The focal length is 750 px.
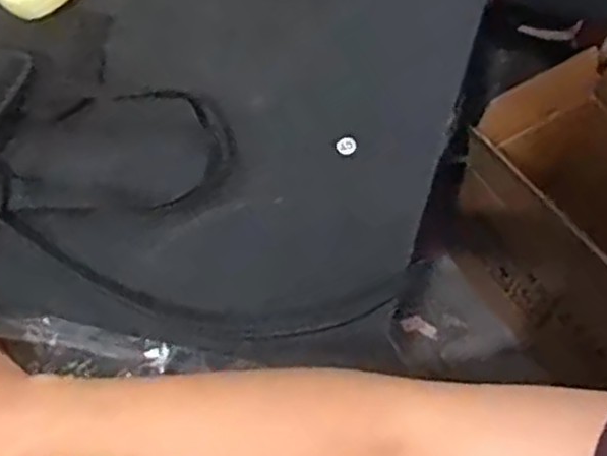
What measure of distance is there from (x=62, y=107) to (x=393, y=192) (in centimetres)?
25.4

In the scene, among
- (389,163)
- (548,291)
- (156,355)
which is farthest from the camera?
(548,291)

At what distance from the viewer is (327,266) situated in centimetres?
48.4

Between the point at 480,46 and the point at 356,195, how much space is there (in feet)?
3.474

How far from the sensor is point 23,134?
21.56 inches

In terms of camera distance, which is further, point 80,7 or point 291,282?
point 80,7

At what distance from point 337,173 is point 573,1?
0.874 metres

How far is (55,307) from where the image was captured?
486 mm

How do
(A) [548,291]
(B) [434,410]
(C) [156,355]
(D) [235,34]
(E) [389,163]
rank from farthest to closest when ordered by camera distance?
1. (A) [548,291]
2. (D) [235,34]
3. (E) [389,163]
4. (C) [156,355]
5. (B) [434,410]

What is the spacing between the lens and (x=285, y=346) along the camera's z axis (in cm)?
46.6

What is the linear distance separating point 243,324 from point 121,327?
0.247 feet

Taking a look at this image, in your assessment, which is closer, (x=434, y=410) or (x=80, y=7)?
(x=434, y=410)

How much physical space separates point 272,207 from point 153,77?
0.497ft

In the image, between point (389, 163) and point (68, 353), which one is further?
point (389, 163)

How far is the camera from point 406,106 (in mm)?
556

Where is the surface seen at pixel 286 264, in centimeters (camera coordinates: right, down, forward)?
(-1.1, 2.3, 48.9)

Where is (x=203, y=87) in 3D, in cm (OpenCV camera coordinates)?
(-7.6, -10.9, 57.6)

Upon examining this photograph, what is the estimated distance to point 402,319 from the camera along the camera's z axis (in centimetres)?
130.9

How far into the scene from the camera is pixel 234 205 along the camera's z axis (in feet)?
1.713

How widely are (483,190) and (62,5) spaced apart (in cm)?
70.4

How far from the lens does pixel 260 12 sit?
2.018 ft

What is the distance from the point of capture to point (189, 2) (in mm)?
613

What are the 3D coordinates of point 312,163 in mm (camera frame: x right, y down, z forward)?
(7, -47, 534)
